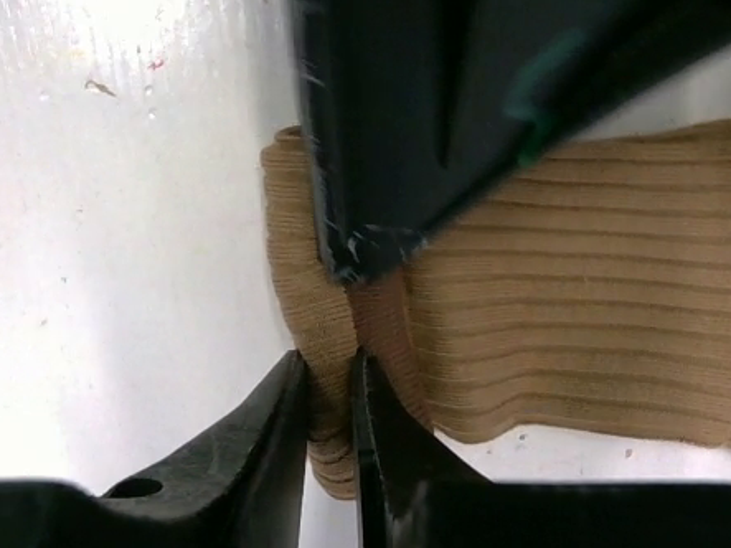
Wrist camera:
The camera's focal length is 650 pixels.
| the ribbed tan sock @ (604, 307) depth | 163 millimetres |
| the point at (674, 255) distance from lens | 158 millimetres |
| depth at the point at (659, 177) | 154 millimetres |
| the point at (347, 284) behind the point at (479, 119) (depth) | 34 millimetres |
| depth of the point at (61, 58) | 149 millimetres |
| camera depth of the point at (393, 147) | 110 millimetres |
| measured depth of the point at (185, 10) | 148 millimetres |
